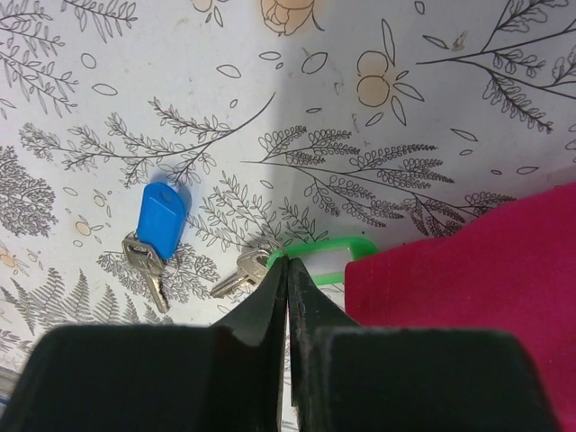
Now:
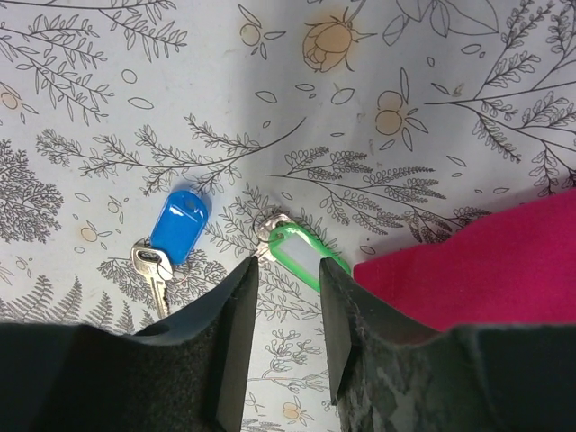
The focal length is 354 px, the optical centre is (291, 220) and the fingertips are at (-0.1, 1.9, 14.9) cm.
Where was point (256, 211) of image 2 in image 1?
[236, 202]
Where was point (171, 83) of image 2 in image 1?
[129, 64]
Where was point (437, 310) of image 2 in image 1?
[440, 319]
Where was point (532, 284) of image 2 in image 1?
[564, 292]
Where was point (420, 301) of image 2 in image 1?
[419, 309]
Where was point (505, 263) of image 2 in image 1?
[527, 264]
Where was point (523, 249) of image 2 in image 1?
[552, 247]
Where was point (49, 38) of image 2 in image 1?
[9, 26]
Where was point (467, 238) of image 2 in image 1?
[478, 233]
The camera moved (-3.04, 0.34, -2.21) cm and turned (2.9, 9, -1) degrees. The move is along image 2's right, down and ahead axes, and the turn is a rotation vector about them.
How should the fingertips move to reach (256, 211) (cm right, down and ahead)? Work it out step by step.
Same point in image 1: (236, 202)
Lens distortion: small
With the camera's turn undone = (236, 202) rotated by (-2.9, -9, 1) degrees = (177, 218)
Parallax in x = 177 - 256 = -79 px
Pixels from centre = 177 - 291 = -114 px
Depth = (focal length * move right - pixels from centre * move ahead) / parallax = (354 * (-3.04) - (-114) * (-2.21)) / (-79) = (-1076.16 - 251.94) / (-79) = -1328.1 / (-79) = 16.8 cm
Right of the camera = (x - centre x) * depth / focal length = (256 - 291) * 16.8 / 354 = -1.7 cm
Down from the camera = (y - centre y) * depth / focal length = (211 - 220) * 16.8 / 354 = -0.4 cm
Offset = (right, down, depth) - fingertips = (-1.7, -0.4, 16.8) - (-0.1, 1.9, 14.9) = (-1.6, -2.3, 1.9) cm
If I closed now, would that point be between the fingertips? no
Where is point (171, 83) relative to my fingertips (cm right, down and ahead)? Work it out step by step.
Same point in image 1: (129, 64)
Lens distortion: small
With the camera's turn undone = (129, 64) rotated by (-2.9, -9, 1) degrees = (63, 69)
Parallax in x = 63 - 171 = -108 px
Pixels from centre = 63 - 291 = -228 px
Depth = (focal length * move right - pixels from centre * move ahead) / parallax = (354 * (-3.04) - (-228) * (-2.21)) / (-108) = (-1076.16 - 503.88) / (-108) = -1580.04 / (-108) = 14.6 cm
Right of the camera = (x - centre x) * depth / focal length = (171 - 291) * 14.6 / 354 = -4.9 cm
Down from the camera = (y - centre y) * depth / focal length = (83 - 220) * 14.6 / 354 = -5.7 cm
Offset = (right, down, depth) - fingertips = (-4.9, -5.7, 14.6) - (-0.1, 1.9, 14.9) = (-4.8, -7.6, -0.3) cm
If I closed now, would that point be between the fingertips? no
